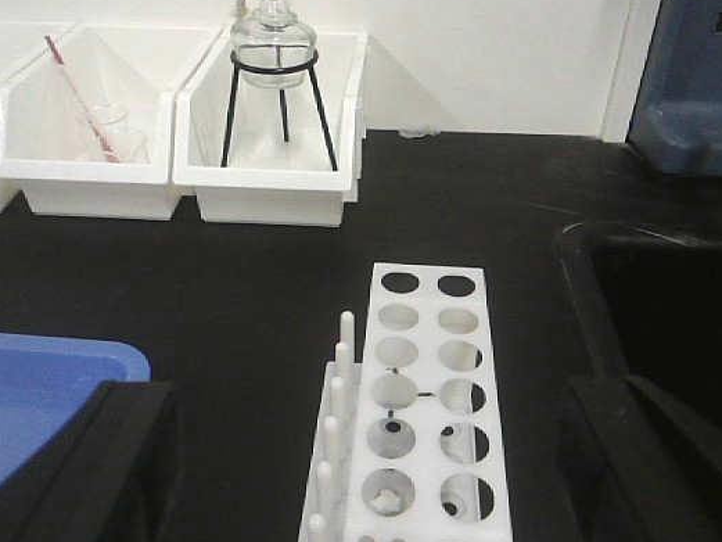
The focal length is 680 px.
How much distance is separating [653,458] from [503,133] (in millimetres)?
731

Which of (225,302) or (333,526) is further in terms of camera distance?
(225,302)

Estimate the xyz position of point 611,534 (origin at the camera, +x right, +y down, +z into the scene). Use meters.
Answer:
(0.034, 0.035, 0.093)

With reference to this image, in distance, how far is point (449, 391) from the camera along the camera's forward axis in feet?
1.142

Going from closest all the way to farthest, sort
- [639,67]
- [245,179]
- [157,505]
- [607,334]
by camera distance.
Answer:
[157,505] < [607,334] < [245,179] < [639,67]

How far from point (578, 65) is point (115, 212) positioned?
503mm

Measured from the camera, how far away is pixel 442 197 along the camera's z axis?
680mm

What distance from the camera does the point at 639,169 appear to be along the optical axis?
0.721 metres

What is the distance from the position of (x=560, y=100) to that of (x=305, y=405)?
19.17 inches

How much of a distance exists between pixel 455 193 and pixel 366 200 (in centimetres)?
9.0

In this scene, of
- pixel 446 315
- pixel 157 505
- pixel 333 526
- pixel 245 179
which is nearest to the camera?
pixel 157 505

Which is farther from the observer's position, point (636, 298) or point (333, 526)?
point (636, 298)

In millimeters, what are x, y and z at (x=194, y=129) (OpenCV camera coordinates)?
(-146, -125, 604)

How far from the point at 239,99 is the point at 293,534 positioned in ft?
1.535

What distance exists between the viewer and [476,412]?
34.8 cm

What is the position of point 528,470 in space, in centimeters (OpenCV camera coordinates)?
(10.3, 12.3, 42.7)

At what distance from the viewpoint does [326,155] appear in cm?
73.4

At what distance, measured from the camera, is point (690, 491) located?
9.0 centimetres

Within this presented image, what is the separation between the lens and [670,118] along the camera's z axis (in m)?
0.705

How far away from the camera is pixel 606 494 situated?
0.095 m

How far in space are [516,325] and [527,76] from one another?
343 mm

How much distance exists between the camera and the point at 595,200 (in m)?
0.676

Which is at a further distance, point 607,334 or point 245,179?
point 245,179
